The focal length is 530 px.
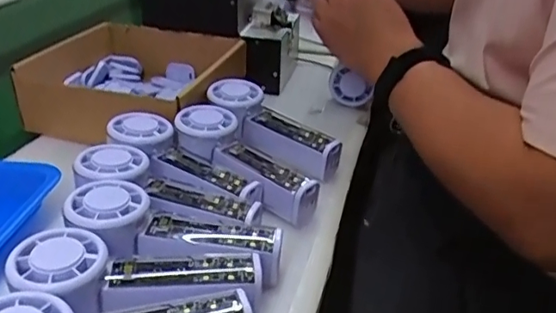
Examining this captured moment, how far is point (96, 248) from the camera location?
0.337 m

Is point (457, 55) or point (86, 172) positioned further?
point (457, 55)

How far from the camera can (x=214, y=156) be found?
475mm

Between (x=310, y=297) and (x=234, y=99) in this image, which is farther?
(x=234, y=99)

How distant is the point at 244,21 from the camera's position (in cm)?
73.4

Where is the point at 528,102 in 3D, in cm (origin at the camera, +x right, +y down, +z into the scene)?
(18.6, -4.0, 39.3)

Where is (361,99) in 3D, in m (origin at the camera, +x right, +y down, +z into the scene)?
(0.105, -0.072, 0.668)

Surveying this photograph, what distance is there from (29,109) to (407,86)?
39.5 centimetres

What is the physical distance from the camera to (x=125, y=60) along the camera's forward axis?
2.315 feet

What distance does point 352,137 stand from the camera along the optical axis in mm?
624

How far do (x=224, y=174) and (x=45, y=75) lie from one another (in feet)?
0.748

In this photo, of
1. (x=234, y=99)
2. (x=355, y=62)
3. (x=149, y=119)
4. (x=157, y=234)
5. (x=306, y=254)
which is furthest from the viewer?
(x=355, y=62)

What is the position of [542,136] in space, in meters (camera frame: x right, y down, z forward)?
(0.188, -0.014, 0.376)

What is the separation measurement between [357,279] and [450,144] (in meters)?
0.177

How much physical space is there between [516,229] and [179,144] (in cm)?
29.2

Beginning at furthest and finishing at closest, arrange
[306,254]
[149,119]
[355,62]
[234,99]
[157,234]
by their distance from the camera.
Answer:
[355,62] → [234,99] → [149,119] → [306,254] → [157,234]

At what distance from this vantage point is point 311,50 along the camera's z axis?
0.864 meters

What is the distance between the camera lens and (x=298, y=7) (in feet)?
2.563

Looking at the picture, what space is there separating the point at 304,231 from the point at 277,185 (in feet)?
0.146

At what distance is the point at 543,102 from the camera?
14.89 inches

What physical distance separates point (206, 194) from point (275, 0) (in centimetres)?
43.7

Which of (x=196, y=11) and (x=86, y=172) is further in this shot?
(x=196, y=11)

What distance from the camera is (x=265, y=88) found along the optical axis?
2.387 feet
